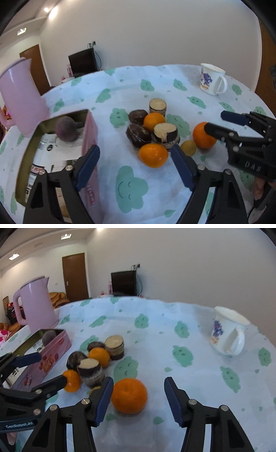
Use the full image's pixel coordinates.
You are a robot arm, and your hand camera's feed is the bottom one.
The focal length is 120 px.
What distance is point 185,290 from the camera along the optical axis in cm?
117.3

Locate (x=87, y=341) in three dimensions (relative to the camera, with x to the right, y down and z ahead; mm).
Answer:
(-130, 1, 278)

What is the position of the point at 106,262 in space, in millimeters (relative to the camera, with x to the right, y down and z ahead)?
(-754, -1893, 2245)

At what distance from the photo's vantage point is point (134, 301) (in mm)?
376

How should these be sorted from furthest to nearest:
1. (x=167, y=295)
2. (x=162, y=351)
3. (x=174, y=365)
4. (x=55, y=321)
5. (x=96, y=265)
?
1. (x=96, y=265)
2. (x=167, y=295)
3. (x=55, y=321)
4. (x=162, y=351)
5. (x=174, y=365)

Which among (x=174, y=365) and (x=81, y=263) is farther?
(x=81, y=263)

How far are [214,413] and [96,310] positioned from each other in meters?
0.429

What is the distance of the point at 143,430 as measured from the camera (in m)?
0.108

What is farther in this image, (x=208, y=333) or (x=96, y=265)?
(x=96, y=265)

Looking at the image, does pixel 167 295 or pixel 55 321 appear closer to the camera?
pixel 55 321

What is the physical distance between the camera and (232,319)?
6.91 inches

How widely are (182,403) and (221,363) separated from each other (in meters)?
0.197

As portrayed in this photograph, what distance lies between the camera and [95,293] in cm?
338.4

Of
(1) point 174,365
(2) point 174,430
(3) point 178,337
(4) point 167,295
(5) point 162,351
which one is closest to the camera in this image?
(2) point 174,430

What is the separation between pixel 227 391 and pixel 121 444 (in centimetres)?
18.8

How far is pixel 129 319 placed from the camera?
1.176 feet

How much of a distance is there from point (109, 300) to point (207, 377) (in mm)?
387

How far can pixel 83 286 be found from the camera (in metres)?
3.648

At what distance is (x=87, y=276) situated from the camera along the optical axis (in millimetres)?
3486

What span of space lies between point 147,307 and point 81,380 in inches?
11.34

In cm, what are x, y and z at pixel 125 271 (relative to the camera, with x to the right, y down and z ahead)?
(-20.5, -114.4, 165.3)

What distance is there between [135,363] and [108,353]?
0.175ft

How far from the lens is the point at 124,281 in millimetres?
1778
